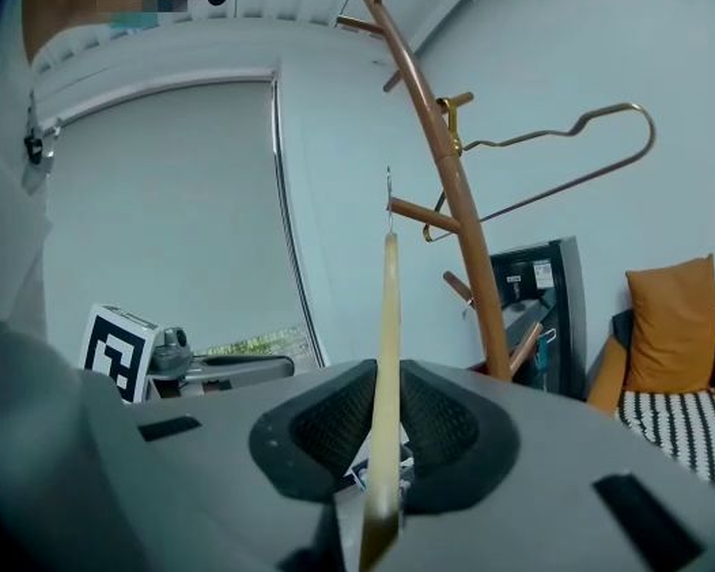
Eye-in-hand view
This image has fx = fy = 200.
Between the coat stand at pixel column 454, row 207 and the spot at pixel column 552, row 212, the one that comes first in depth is the coat stand at pixel column 454, row 207.
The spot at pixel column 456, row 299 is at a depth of 1219 mm.
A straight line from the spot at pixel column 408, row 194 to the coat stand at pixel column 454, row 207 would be 1021 mm long.
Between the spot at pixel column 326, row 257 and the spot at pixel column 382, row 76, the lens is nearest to the spot at pixel column 326, row 257.
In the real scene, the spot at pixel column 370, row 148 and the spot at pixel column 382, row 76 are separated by 787 mm, point to point.
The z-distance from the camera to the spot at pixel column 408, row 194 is 1114 mm.
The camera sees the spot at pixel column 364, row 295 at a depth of 993 mm.
